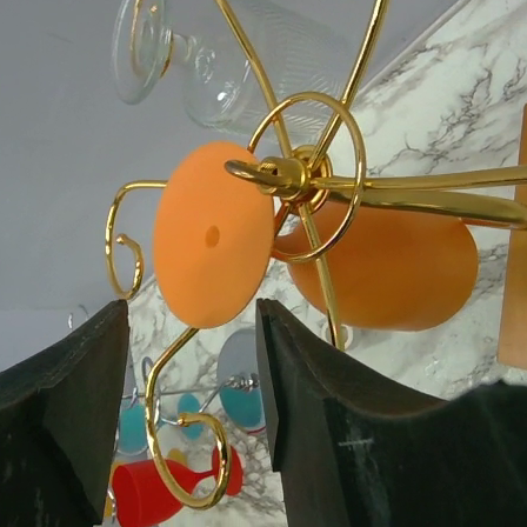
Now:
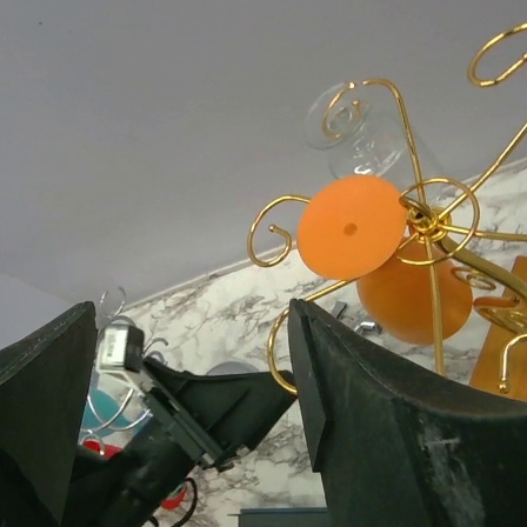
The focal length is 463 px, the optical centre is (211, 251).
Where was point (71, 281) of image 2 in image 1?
[62, 288]
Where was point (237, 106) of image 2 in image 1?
[104, 49]
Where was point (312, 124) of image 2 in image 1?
[120, 63]
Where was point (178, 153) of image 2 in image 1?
[76, 129]
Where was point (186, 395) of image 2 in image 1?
moved
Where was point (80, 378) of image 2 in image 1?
on the gripper
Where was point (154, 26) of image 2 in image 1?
out of view
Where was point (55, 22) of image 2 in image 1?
out of view
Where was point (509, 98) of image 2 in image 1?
out of view
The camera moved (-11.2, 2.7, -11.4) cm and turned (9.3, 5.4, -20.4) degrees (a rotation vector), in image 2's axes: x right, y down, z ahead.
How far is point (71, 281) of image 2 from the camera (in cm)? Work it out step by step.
Same point in image 1: (62, 288)
Lens distortion: small
With the camera's turn undone = (62, 288) rotated by (-9.3, -5.4, 20.4) degrees = (-8, 300)
Disparity in x = -8 − 71 = -79 px
Pixels from centre = -8 − 211 = -219 px
Depth = (focal length × move right − pixels from centre × move ahead) / disparity = (463 × (-11.2) − (-219) × (-11.4)) / (-79) = (-5185.6 − 2496.6) / (-79) = -7682.2 / (-79) = 97.2 cm
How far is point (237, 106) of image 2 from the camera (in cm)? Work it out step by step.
Same point in image 1: (104, 49)
Lens distortion: small
With the camera's turn undone = (104, 49) rotated by (-9.3, -5.4, 20.4) degrees = (128, 99)
Disparity in x = 128 − 237 = -109 px
Pixels from centre = 128 − 211 = -83 px
Depth = (focal length × move right − pixels from centre × move ahead) / disparity = (463 × (-11.2) − (-83) × (-11.4)) / (-109) = (-5185.6 − 946.2) / (-109) = -6131.8 / (-109) = 56.3 cm
